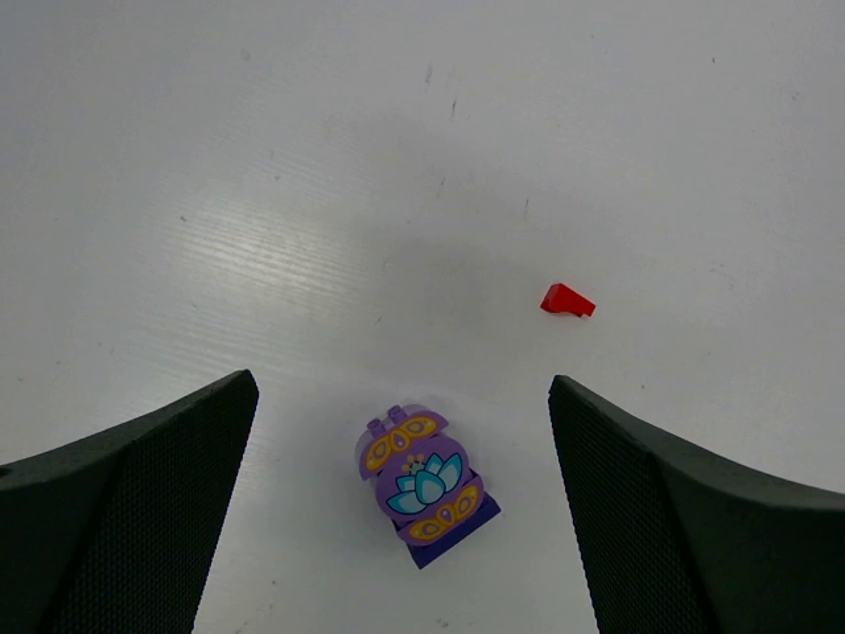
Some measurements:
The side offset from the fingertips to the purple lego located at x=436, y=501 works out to 1.5 centimeters right.
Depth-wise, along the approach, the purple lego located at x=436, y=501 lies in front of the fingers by 3.7 centimeters.
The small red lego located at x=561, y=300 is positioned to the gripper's right.
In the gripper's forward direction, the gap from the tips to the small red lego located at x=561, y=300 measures 16.3 centimeters.
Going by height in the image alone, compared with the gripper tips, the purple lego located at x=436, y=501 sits lower.
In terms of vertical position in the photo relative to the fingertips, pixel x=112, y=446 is further down.
